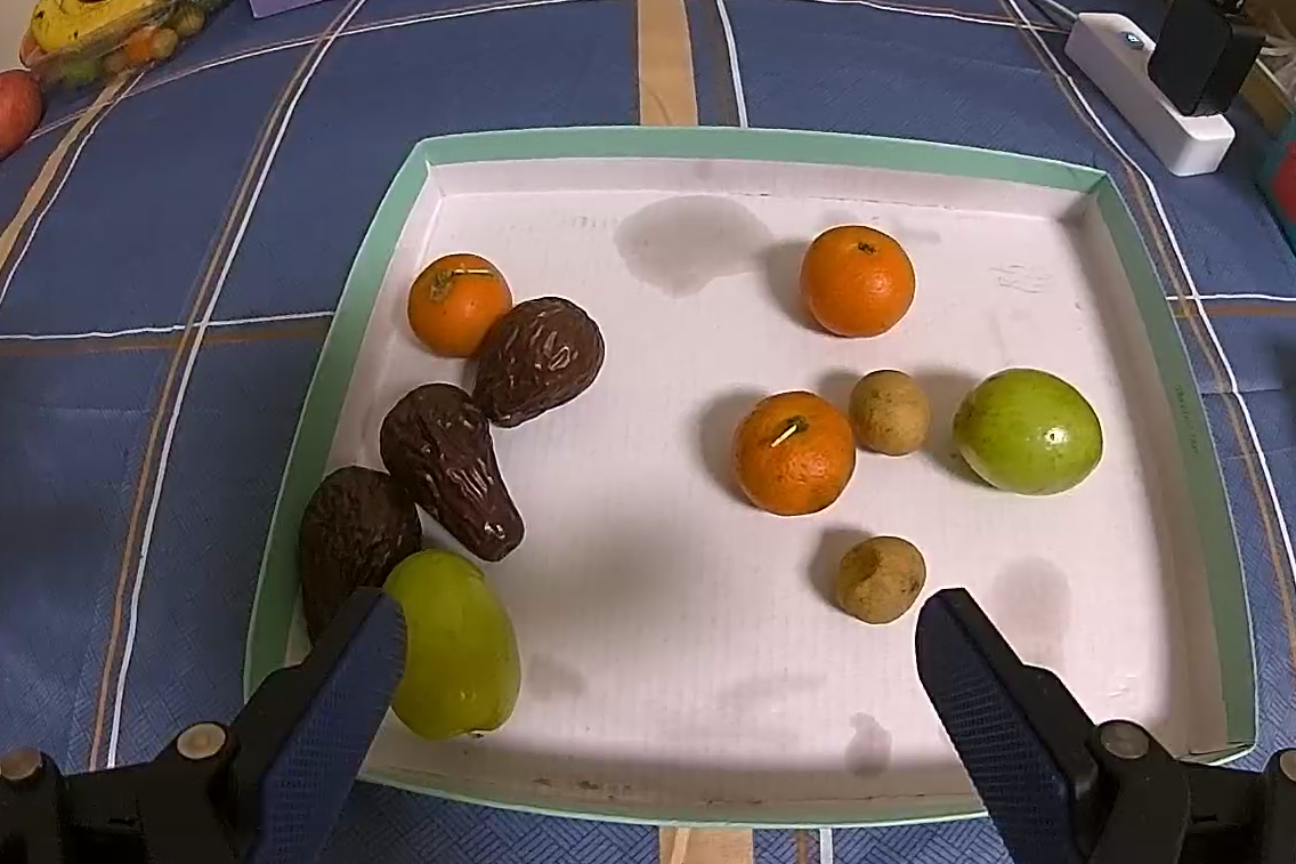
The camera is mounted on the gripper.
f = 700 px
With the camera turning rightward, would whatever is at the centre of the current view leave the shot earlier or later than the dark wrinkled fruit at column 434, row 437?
later
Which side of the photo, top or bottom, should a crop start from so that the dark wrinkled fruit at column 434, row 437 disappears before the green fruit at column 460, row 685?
top
